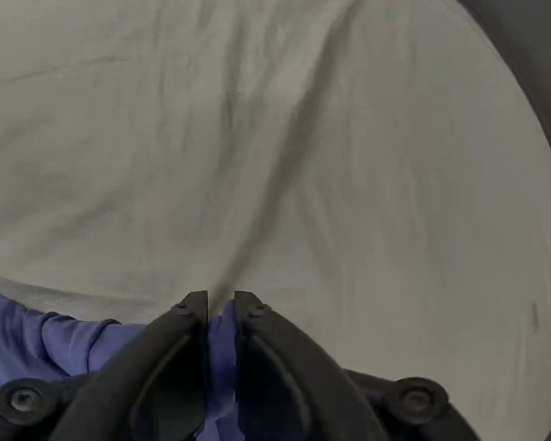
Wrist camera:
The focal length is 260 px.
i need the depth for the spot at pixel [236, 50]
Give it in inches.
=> 8.6
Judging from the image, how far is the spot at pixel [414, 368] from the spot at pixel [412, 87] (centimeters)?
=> 27.3
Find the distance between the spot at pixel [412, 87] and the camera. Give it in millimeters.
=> 249
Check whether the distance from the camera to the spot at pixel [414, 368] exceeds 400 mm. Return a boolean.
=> False
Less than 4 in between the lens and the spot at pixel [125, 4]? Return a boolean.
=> False
